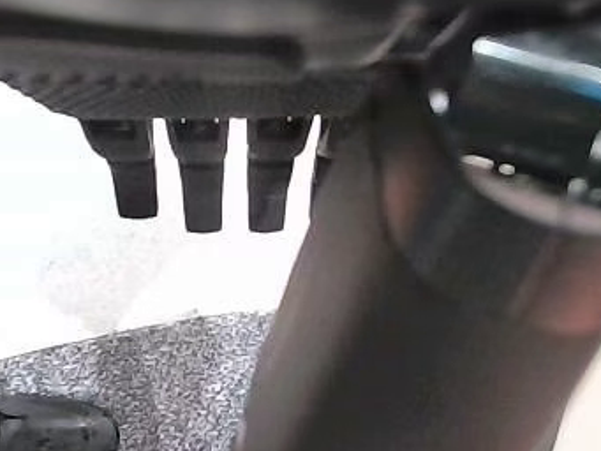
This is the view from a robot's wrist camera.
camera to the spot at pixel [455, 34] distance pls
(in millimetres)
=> around 56 millimetres
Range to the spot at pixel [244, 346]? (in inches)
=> around 22.0 inches
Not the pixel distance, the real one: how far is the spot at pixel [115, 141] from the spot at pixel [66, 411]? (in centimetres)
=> around 41.3 centimetres
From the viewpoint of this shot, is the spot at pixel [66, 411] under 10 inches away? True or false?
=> false
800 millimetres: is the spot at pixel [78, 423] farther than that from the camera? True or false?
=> false
